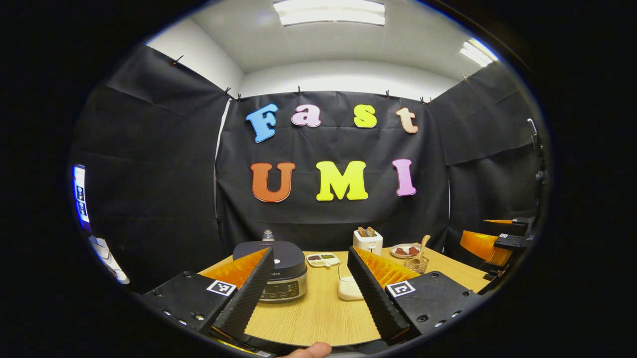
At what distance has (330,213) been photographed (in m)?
0.960

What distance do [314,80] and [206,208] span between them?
1.531 meters

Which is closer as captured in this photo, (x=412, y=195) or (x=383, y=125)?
(x=412, y=195)

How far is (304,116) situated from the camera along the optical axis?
1.075 metres

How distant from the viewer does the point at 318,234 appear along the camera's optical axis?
3.073ft

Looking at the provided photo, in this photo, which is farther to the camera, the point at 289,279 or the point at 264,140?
the point at 264,140

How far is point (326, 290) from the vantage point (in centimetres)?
42.6

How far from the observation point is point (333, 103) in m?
1.098

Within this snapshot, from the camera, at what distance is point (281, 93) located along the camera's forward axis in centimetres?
111.7

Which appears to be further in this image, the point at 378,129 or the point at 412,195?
the point at 378,129

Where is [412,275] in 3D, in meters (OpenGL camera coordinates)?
(0.066, -0.074, -0.077)

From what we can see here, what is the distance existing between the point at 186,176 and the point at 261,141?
1.926 feet

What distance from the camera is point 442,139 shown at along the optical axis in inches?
36.19

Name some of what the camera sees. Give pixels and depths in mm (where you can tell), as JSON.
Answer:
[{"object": "rice cooker", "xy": [278, 271], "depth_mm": 315}, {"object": "clear rice container", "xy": [348, 286]}, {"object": "chopstick holder", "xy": [417, 263]}, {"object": "counter", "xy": [318, 308]}]

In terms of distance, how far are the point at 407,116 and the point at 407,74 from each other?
3.105 ft

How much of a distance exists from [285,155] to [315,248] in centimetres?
71.8

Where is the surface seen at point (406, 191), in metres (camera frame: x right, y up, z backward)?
(0.584, -0.073, -0.923)

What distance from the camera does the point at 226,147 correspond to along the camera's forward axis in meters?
1.006
